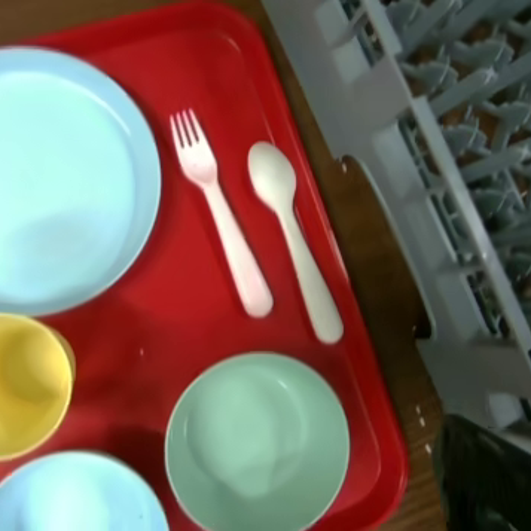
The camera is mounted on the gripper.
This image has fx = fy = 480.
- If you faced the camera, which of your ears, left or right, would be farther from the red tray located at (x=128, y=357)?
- left
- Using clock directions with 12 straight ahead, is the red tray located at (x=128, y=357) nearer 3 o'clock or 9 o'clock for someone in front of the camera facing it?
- 3 o'clock
